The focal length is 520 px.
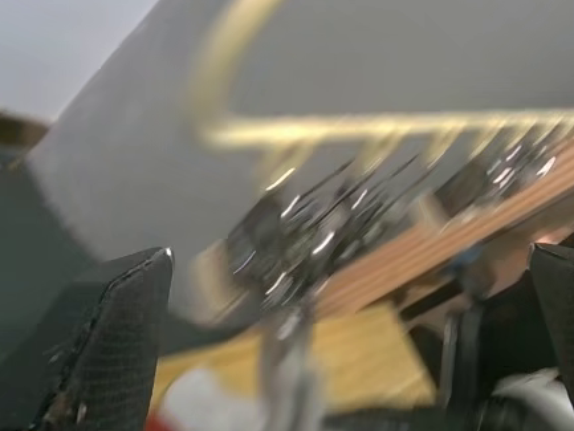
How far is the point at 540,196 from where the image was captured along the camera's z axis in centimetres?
49.4

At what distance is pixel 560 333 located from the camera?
92 millimetres

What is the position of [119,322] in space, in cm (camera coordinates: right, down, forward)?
(-2.4, 1.6, 7.6)

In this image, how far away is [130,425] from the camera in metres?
0.078

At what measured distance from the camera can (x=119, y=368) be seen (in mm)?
75

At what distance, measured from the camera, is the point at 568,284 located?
3.52 inches

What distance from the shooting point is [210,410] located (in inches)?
13.55

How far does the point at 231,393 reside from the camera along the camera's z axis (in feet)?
1.196

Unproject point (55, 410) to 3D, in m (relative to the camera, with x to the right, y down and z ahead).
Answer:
(-0.026, 0.022, 0.060)

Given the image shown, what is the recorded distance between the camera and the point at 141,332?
0.086 meters

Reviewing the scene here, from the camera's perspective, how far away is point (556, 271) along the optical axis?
94 mm
